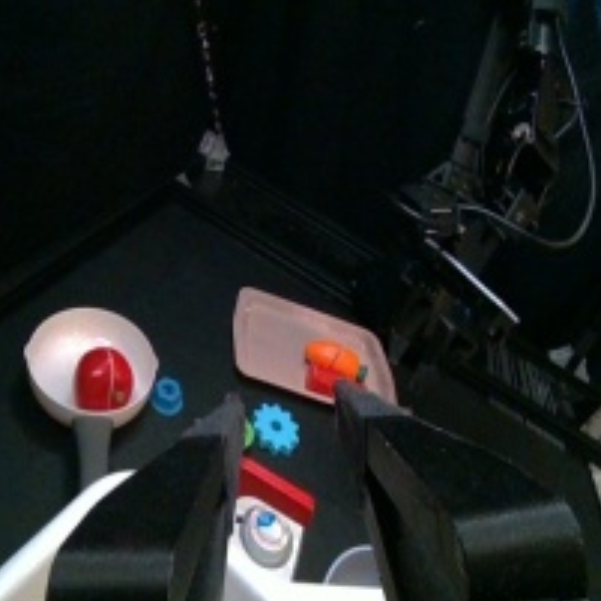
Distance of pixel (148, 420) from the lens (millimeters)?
Approximately 461mm.
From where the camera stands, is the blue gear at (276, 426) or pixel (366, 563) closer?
Pixel (366, 563) is closest.
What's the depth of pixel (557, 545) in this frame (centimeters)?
Maybe 7.2cm.
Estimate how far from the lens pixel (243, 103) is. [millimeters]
Estimated at 925mm.
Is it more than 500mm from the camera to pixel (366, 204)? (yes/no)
yes
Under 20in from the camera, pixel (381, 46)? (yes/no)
no
